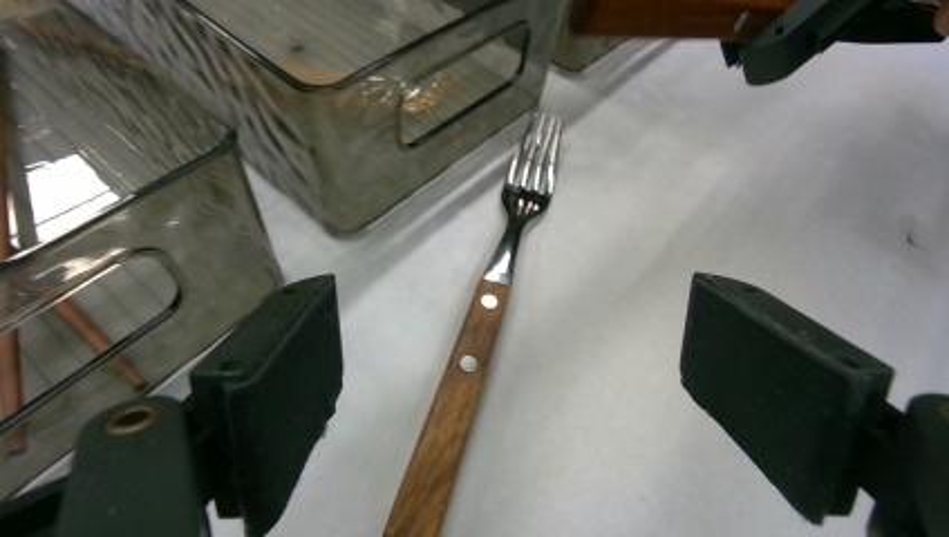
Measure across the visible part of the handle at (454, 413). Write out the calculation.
Physical size ≈ 1.4 cm
Edge pixels: (433, 406), (473, 419)
Apparent size = √((473 − 433)² + (419 − 406)²) = 42 px
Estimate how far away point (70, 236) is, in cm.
11.1
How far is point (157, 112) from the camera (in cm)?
17.0
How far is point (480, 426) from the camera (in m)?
0.17
